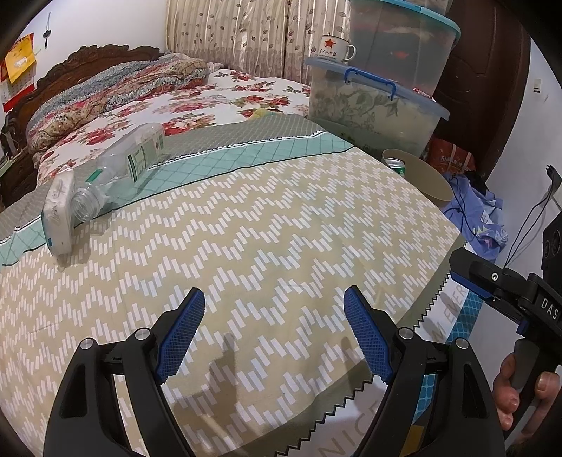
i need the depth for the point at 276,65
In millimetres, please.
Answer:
That's 1122 millimetres.
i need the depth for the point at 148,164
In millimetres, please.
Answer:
That's 267 millimetres.
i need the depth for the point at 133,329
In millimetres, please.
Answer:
That's 132 millimetres.
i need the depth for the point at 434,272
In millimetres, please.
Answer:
That's 213 millimetres.
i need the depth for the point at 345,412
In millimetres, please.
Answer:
That's 113 millimetres.
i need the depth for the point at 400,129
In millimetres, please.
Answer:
That's 484 millimetres.
